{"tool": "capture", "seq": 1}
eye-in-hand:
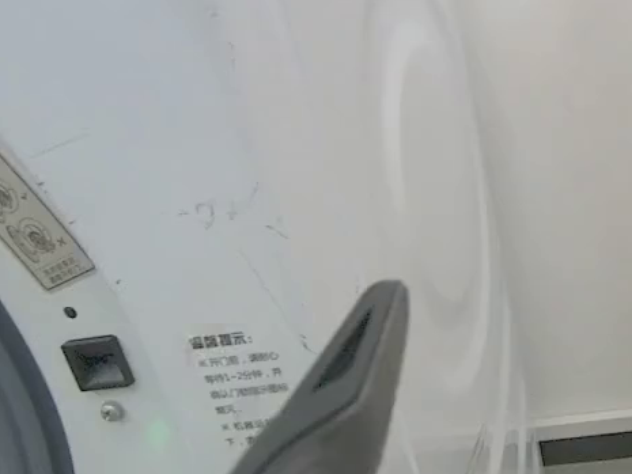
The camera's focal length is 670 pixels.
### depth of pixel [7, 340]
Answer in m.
0.311

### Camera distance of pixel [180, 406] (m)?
0.268

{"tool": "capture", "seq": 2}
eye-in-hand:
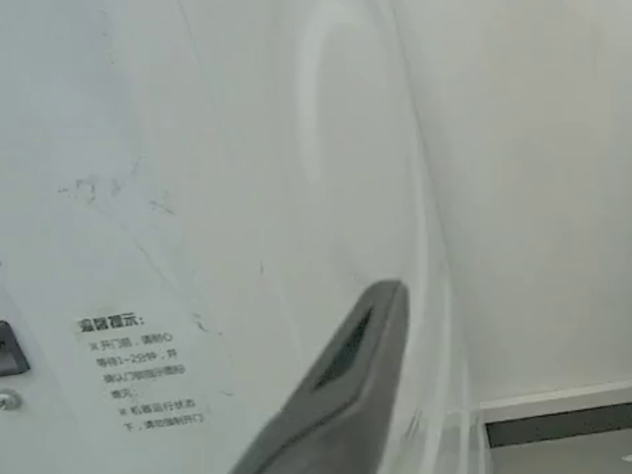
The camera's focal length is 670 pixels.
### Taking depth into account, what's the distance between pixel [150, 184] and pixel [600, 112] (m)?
0.567

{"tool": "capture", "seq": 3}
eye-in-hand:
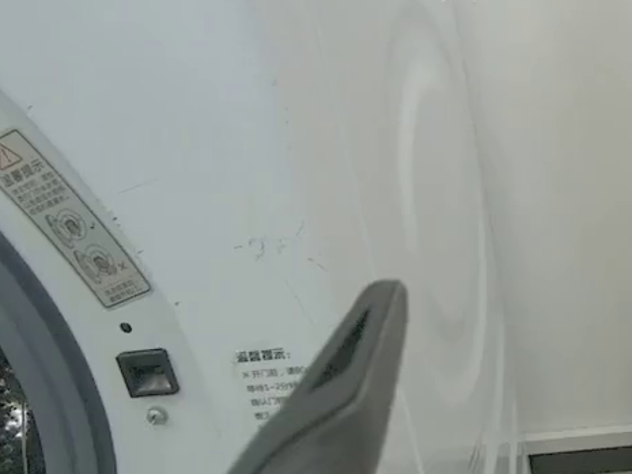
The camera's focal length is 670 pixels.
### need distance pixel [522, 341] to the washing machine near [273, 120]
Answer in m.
0.631

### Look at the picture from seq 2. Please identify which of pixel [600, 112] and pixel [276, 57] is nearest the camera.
pixel [276, 57]

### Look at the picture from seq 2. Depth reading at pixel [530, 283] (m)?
0.753

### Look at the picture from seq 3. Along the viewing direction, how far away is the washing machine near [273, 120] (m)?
0.252

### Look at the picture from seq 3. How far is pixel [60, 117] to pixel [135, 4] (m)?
0.052

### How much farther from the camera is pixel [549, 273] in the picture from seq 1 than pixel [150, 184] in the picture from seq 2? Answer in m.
0.503

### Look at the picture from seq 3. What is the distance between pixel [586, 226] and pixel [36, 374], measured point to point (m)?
0.580

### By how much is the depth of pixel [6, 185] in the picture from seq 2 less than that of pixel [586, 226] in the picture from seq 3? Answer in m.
0.487

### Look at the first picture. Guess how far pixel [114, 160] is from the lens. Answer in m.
0.239

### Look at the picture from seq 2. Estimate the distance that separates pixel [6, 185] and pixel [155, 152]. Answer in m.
0.048

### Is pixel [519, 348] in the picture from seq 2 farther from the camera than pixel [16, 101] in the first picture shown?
Yes.

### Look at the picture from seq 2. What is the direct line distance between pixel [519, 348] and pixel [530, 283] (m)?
0.089

